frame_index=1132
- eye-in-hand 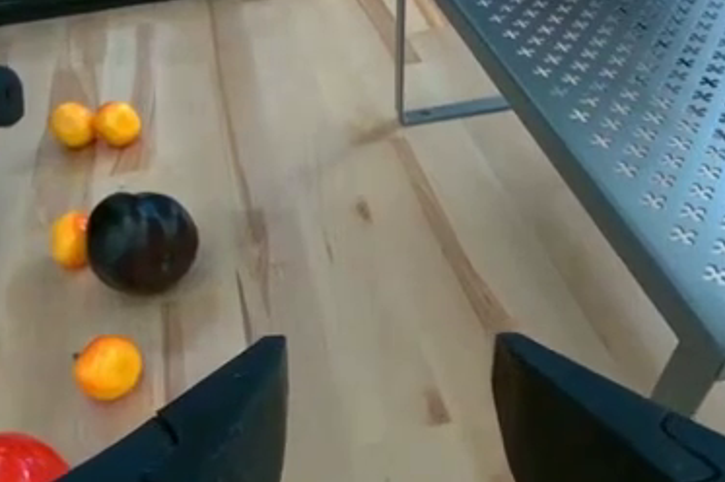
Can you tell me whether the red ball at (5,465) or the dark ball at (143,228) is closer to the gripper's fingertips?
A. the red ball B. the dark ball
A
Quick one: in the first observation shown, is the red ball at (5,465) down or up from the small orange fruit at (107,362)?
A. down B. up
A
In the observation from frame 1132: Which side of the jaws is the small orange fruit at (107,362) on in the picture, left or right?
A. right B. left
B
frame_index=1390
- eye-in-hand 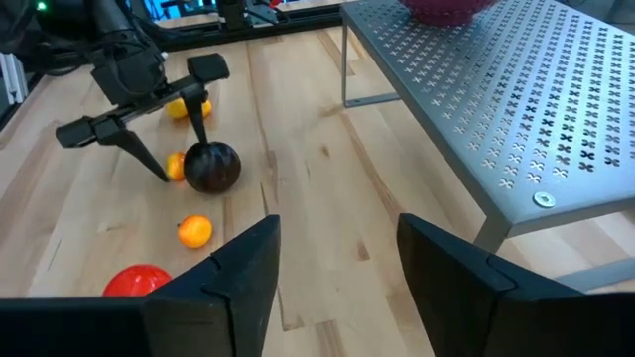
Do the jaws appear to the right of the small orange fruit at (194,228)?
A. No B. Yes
B
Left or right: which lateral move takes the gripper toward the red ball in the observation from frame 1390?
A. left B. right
A
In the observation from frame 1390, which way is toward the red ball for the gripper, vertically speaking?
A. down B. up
A
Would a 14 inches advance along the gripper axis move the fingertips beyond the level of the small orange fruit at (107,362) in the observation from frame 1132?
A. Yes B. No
A
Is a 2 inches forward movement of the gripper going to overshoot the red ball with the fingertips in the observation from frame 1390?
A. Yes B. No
B
